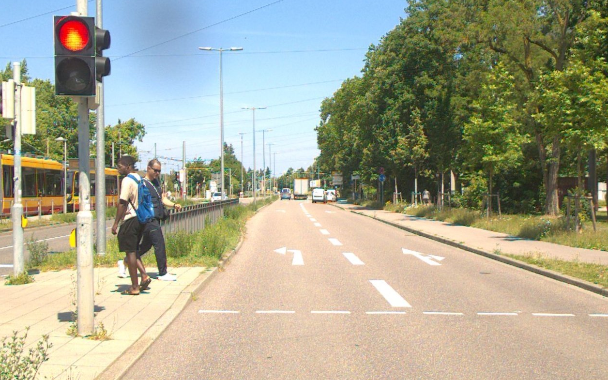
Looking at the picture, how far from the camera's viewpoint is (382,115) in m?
73.7

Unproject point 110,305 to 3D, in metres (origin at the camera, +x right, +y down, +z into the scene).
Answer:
(-2.40, 1.37, 9.71)

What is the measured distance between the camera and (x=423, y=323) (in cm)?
901

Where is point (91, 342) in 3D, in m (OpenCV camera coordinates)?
(-2.01, 1.37, 7.43)

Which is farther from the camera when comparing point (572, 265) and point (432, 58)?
point (432, 58)

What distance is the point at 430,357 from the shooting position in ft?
23.3

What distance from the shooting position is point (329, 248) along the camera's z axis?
20637 mm

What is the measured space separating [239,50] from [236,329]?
34375 mm

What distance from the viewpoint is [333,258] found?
17681mm

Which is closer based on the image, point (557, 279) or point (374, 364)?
point (374, 364)

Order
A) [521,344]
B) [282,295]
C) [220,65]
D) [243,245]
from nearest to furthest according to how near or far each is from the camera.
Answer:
[521,344], [282,295], [243,245], [220,65]

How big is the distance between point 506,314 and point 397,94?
5082 centimetres

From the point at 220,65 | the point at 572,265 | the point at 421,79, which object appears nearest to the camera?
the point at 572,265

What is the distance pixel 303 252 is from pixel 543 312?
9.78 meters

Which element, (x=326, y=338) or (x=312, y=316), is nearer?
(x=326, y=338)

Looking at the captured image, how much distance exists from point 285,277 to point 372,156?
188 ft

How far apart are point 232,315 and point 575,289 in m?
5.73

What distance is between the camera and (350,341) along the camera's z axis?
792 centimetres

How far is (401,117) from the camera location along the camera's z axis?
2371 inches

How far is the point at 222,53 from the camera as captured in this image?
4188 cm

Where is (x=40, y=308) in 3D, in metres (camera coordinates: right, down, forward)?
(-3.15, 1.35, 9.35)

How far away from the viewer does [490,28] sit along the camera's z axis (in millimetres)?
33016

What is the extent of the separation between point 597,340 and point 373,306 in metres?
3.04
